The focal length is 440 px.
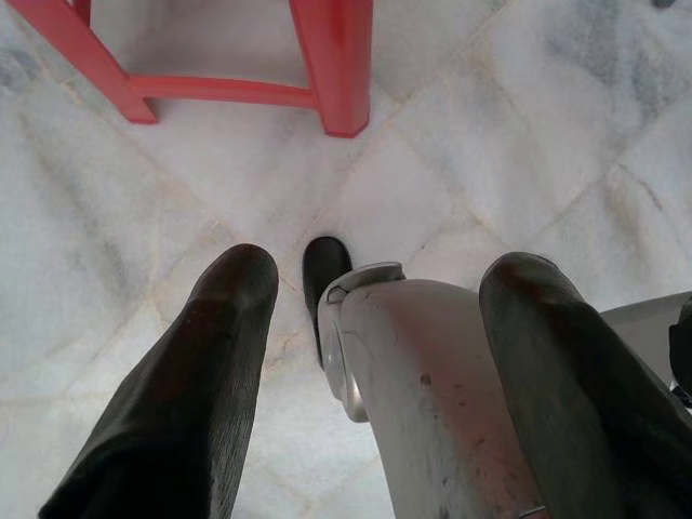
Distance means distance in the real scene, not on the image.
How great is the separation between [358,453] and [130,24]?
26.57 inches

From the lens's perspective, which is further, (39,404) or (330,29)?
(39,404)

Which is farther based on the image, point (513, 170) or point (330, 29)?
point (513, 170)

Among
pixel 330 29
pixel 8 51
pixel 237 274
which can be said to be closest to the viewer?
pixel 237 274

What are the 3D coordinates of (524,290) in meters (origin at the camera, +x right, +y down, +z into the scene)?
(0.034, 0.006, 0.085)

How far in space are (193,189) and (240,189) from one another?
2.55 inches

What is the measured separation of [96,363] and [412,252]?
474 millimetres

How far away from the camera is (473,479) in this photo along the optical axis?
95 millimetres

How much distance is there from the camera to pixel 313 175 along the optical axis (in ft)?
2.014

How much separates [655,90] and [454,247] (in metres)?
0.372

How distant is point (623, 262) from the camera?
0.657m

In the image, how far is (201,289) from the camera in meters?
0.081

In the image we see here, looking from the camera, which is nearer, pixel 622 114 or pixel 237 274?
pixel 237 274

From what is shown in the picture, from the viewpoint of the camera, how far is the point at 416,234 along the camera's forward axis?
2.069ft

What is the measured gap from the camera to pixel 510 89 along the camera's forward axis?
623mm

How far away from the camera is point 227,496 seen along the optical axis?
0.069 meters

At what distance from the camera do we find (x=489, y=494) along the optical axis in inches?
3.55

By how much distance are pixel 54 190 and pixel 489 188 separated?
23.74 inches

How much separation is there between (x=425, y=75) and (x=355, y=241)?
25.3 centimetres

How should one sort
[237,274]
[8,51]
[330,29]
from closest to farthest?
[237,274] < [330,29] < [8,51]

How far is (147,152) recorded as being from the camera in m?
0.597

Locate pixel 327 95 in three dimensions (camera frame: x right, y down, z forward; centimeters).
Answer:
(-2.5, -17.4, 46.3)

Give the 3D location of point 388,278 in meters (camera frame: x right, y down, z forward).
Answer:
(0.029, 0.013, 0.340)
